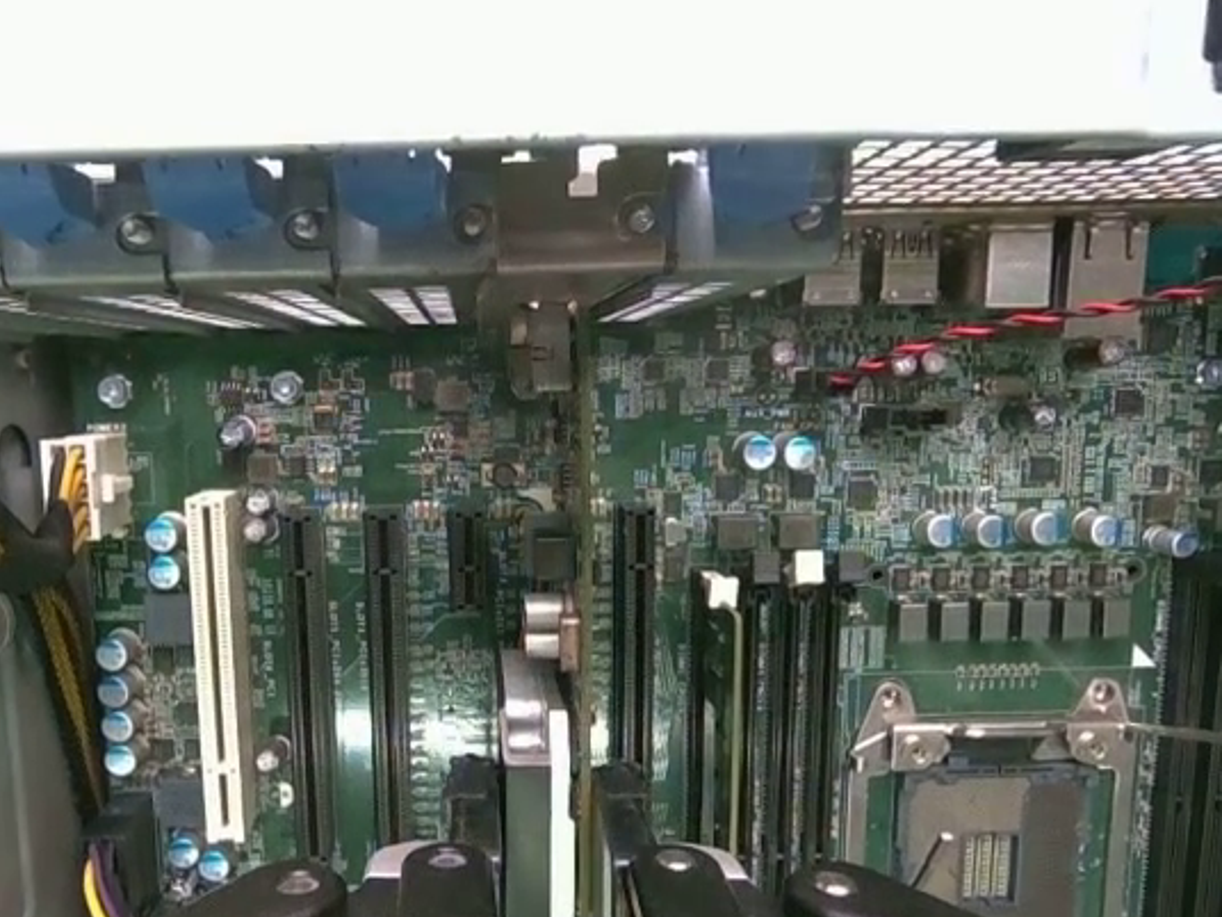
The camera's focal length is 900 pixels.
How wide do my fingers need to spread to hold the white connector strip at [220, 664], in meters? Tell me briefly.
The white connector strip at [220, 664] measures 0.013 meters across.
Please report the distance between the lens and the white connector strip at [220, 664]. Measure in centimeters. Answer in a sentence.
The z-distance from the camera to the white connector strip at [220, 664] is 21.8 centimeters.
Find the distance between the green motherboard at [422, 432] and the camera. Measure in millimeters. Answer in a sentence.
The z-distance from the camera to the green motherboard at [422, 432] is 222 millimeters.
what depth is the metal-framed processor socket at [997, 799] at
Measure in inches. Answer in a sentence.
From the lens, the metal-framed processor socket at [997, 799] is about 9.2 inches away.
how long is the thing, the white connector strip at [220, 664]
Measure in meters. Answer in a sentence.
The estimate for the length of the white connector strip at [220, 664] is 0.087 meters.
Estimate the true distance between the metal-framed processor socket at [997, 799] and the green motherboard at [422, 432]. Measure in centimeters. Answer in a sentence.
The vector from the metal-framed processor socket at [997, 799] to the green motherboard at [422, 432] has a length of 17.9 centimeters.
